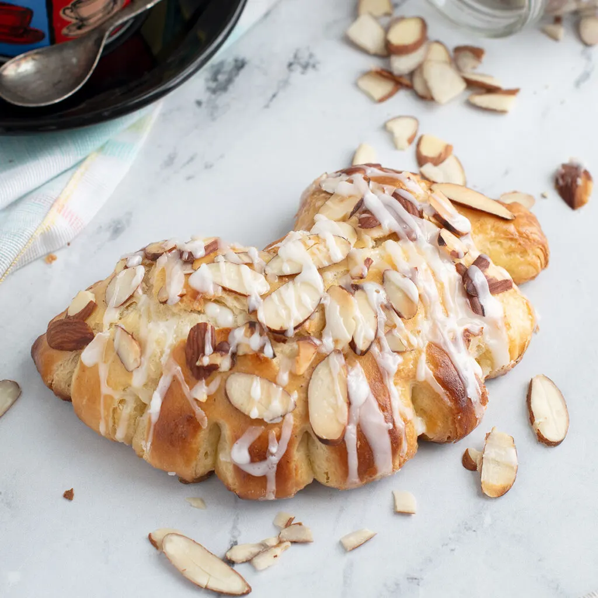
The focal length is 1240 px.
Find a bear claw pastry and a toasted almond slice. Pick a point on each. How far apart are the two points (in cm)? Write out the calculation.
Bear claw pastry: at (304, 337), depth ≈ 30.6 cm
Toasted almond slice: at (329, 399), depth ≈ 30.1 cm
Gap across the image ≈ 1.6 cm
Depth gap = 30.6 - 30.1 = 0.5 cm
Straight-line distance = √(gap across the image² + depth gap²) = √(1.6² + 0.5²) = 1.7 cm
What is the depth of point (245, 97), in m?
0.41
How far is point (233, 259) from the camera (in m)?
0.32
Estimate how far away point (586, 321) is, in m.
0.36
